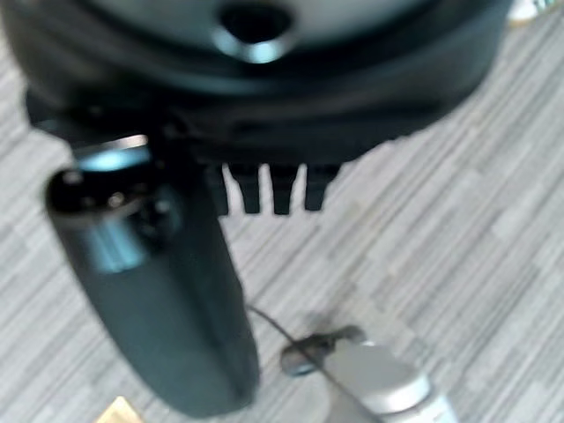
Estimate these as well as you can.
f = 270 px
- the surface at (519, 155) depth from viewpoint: 0.645 m
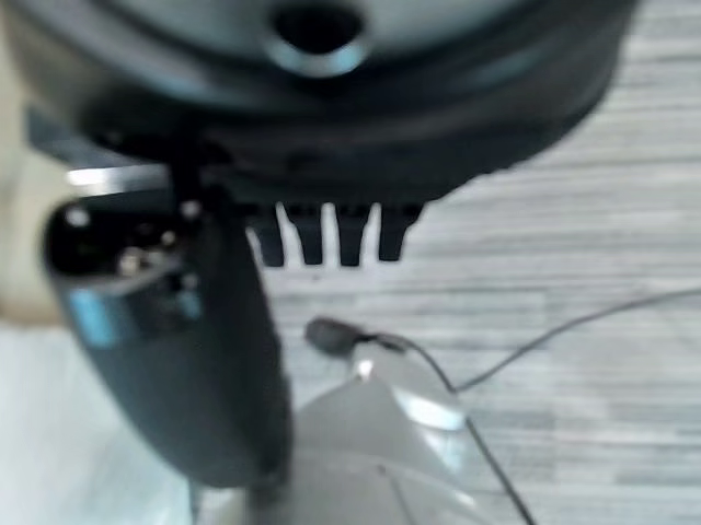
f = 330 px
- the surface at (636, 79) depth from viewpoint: 0.590 m
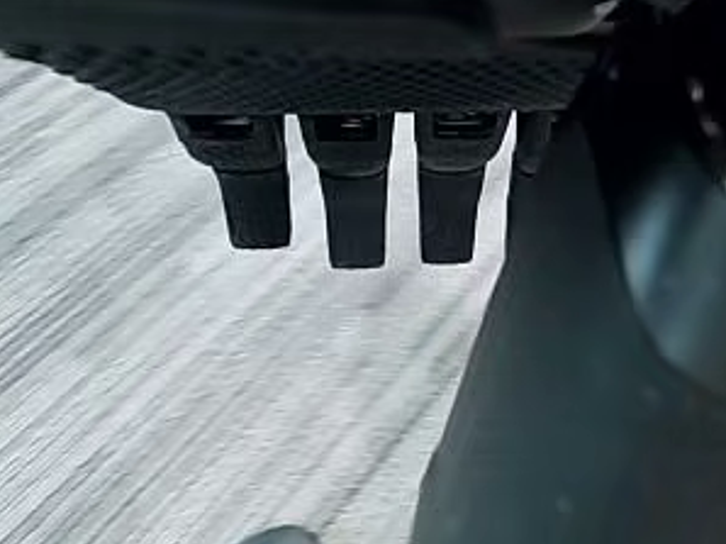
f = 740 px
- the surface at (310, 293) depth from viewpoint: 0.623 m
